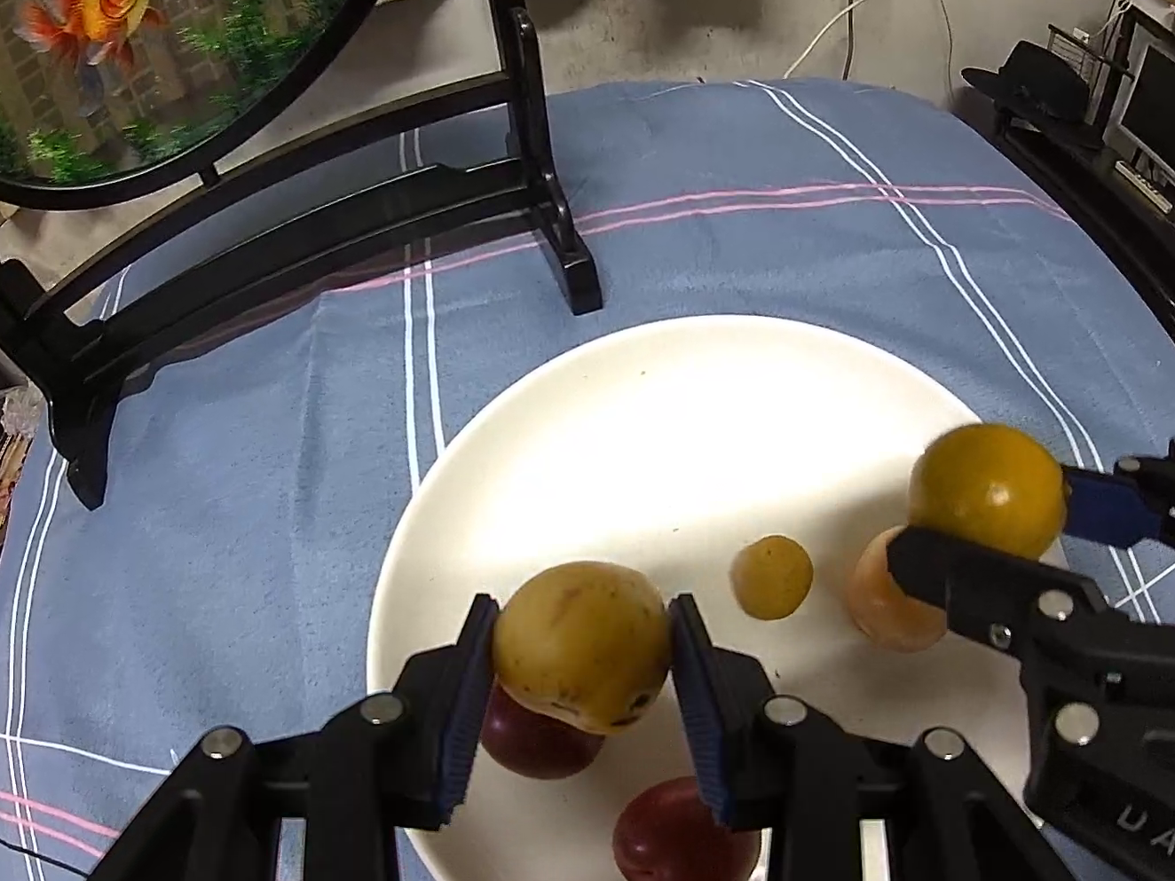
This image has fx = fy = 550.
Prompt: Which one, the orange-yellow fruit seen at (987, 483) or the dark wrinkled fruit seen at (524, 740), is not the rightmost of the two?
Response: the dark wrinkled fruit

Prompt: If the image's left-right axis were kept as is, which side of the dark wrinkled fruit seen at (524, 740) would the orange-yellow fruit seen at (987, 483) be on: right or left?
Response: right

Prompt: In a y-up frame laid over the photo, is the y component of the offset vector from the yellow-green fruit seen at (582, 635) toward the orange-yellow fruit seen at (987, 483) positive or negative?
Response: positive

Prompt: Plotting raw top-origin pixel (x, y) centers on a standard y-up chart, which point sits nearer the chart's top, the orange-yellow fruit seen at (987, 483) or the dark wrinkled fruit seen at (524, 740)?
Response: the dark wrinkled fruit

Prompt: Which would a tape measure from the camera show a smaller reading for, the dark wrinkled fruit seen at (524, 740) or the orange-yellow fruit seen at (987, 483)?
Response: the orange-yellow fruit

